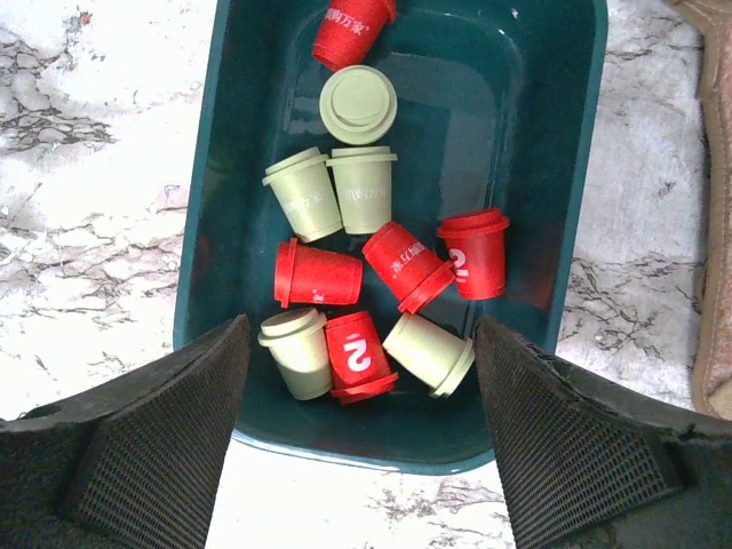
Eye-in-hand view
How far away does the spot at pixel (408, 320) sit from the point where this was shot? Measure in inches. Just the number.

9.2

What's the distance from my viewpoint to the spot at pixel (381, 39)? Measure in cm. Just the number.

24.5

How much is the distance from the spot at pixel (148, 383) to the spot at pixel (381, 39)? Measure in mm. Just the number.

223

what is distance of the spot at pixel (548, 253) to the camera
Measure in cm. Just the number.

20.2

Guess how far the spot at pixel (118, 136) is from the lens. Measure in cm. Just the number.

25.4

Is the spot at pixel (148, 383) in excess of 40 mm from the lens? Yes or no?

Yes.

